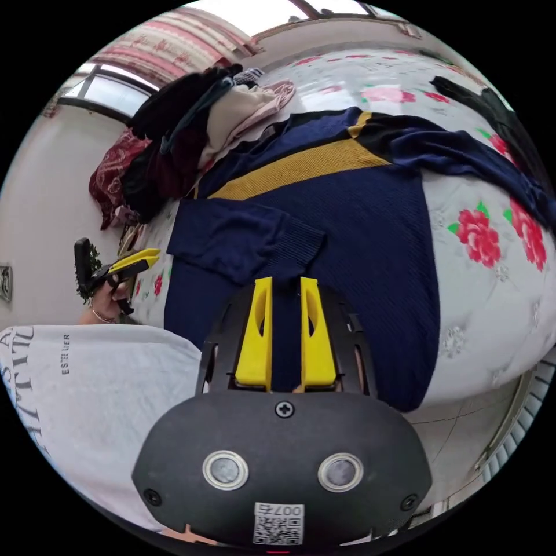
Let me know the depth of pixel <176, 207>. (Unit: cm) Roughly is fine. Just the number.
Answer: 61
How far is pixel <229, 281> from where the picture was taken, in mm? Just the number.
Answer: 321
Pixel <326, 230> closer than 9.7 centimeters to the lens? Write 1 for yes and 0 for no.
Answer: 0
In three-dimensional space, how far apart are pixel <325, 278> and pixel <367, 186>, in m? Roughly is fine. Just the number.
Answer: 0.16
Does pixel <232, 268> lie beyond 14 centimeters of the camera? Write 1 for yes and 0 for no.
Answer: 1
